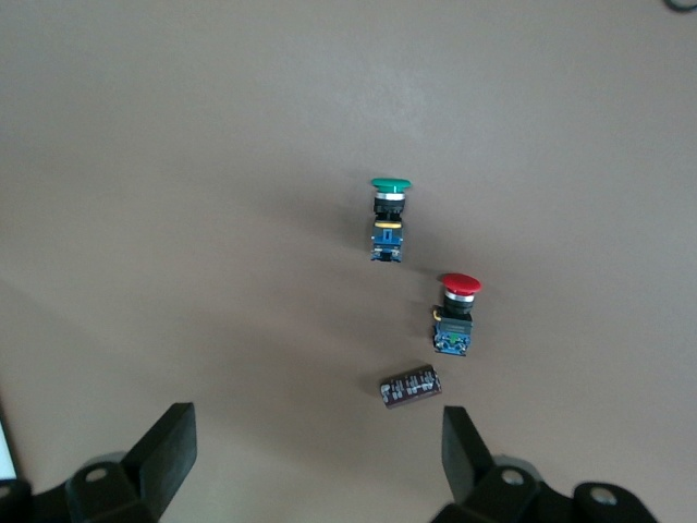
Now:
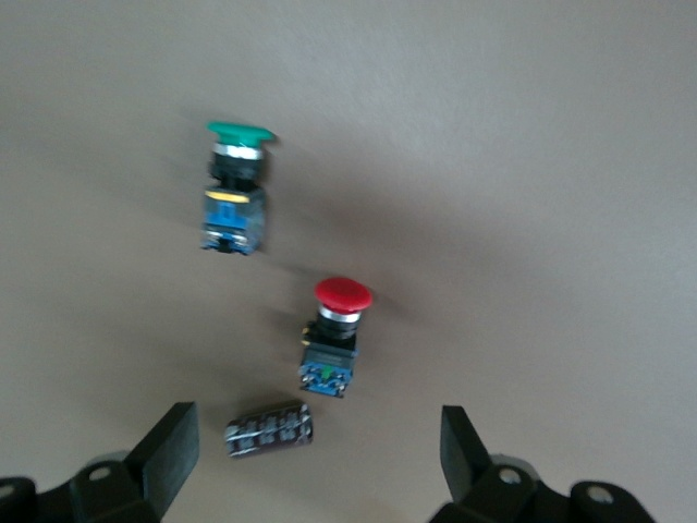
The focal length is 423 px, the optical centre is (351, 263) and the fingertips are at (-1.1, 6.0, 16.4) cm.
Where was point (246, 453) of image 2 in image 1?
[398, 403]
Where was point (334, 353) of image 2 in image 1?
[459, 324]
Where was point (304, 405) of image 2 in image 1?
[434, 367]
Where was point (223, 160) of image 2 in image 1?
[384, 202]
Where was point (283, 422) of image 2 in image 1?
[422, 378]
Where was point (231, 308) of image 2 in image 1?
[381, 301]
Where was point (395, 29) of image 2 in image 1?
[485, 110]
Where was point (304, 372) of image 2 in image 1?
[438, 339]
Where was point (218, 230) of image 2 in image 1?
[382, 247]
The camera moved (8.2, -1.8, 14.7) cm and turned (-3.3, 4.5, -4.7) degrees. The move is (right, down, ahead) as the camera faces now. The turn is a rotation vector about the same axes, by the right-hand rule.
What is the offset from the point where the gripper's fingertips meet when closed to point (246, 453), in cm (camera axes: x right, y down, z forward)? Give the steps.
In image 1: (398, 403)
Lens distortion: small
With the camera's turn undone = (398, 403) rotated by (3.3, -4.5, 4.7) degrees = (354, 378)
Shift in x = 354 - 246 = 108 px
Pixels from centre = 354 - 351 = 3 px
Depth = (focal length × move right - pixels from centre × move ahead) / shift = (423 × 8.2 - 3 × 14.7) / 108 = (3468.6 - 44.1) / 108 = 3424.5 / 108 = 31.7 cm
Right of the camera ≈ -7.9 cm
Down from the camera ≈ 14.5 cm
Offset = (right, down, depth) - fingertips = (-7.9, 14.5, 31.7) - (-1.1, 6.0, 16.4) = (-6.8, 8.5, 15.3) cm
Would the fingertips close on that exact spot? no
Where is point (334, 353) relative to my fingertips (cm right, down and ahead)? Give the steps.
In image 1: (459, 324)
Lens distortion: small
With the camera's turn undone = (459, 324) rotated by (3.3, -4.5, 4.7) degrees = (419, 306)
Shift in x = 419 - 334 = 85 px
Pixels from centre = 419 - 351 = 68 px
Depth = (focal length × move right - pixels from centre × move ahead) / shift = (423 × 8.2 - 68 × 14.7) / 85 = (3468.6 - 999.6) / 85 = 2469 / 85 = 29.0 cm
Right of the camera = (x - centre x) × depth / focal length = (334 - 351) × 29.0 / 423 = -1.2 cm
Down from the camera = (y - centre y) × depth / focal length = (353 - 263) × 29.0 / 423 = 6.2 cm
Offset = (right, down, depth) - fingertips = (-1.2, 6.2, 29.0) - (-1.1, 6.0, 16.4) = (-0.1, 0.2, 12.6) cm
Would the fingertips close on that exact spot? no
